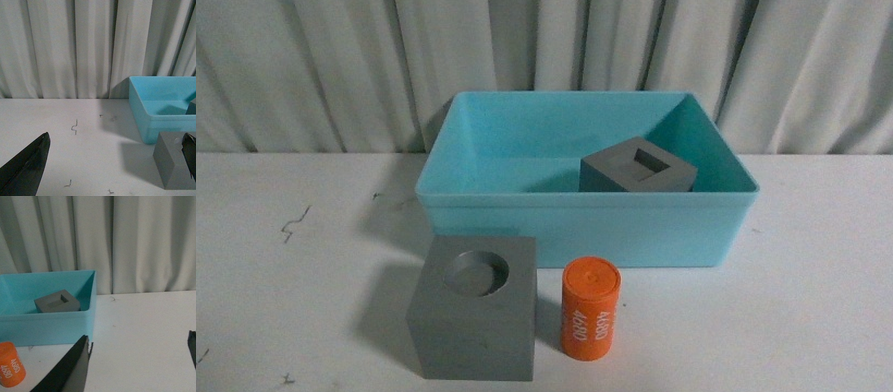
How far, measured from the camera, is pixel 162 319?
51.4 cm

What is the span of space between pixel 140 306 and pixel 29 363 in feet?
1.140

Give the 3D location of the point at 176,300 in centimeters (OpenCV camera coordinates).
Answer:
(26.4, 2.3, 58.7)

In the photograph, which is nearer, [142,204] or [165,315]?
[142,204]

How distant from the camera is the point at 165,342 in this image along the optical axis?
1.438ft

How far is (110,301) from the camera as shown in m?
0.613

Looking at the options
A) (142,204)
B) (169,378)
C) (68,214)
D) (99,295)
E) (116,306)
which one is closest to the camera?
(169,378)

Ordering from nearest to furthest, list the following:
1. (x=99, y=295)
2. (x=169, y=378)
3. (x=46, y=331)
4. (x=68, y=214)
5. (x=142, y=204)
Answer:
1. (x=169, y=378)
2. (x=46, y=331)
3. (x=142, y=204)
4. (x=68, y=214)
5. (x=99, y=295)

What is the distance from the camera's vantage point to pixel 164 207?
497mm

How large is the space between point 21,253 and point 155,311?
46.0 centimetres

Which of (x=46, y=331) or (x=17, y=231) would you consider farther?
(x=17, y=231)

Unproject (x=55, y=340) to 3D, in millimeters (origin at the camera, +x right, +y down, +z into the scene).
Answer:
(-102, 112, 456)

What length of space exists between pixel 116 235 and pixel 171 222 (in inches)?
6.59

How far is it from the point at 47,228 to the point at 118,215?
0.208m

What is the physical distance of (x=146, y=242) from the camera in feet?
1.800

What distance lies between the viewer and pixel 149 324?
0.499 meters

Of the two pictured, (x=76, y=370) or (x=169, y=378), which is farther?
(x=169, y=378)

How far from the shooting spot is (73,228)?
550 mm

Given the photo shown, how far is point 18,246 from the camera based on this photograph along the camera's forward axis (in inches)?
23.30

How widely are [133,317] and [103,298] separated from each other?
0.459 feet

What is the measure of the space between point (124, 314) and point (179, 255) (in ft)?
0.860

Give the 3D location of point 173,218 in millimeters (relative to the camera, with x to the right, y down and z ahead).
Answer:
(221, -220, 514)

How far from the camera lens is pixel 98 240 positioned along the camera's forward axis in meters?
0.555
